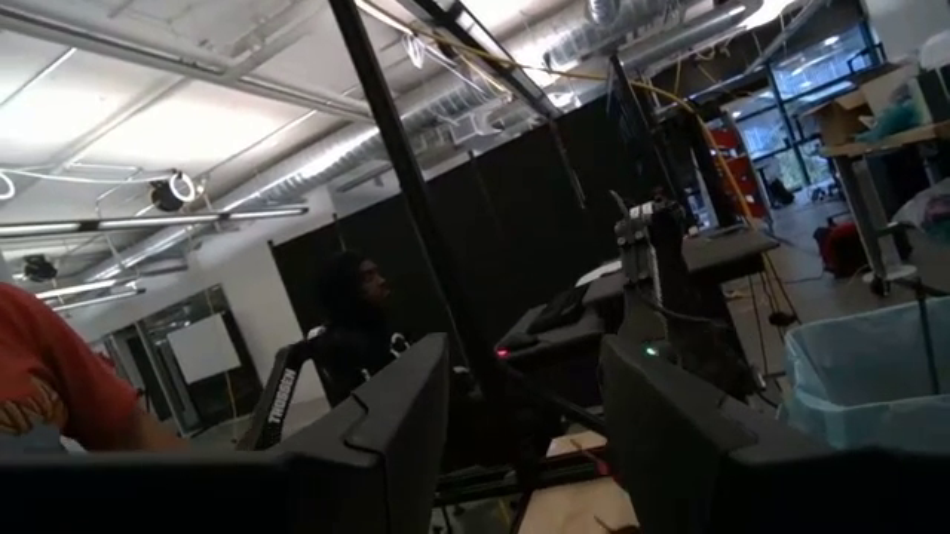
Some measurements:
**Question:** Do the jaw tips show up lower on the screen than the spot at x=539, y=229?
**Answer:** Yes.

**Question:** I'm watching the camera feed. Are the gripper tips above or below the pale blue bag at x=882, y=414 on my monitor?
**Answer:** In the photo, the gripper tips are above the pale blue bag at x=882, y=414.

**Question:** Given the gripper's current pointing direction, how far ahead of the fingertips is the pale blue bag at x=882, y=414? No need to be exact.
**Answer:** 18cm ahead.

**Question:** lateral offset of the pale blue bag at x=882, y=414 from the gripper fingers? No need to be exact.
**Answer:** That's 27cm to the right.

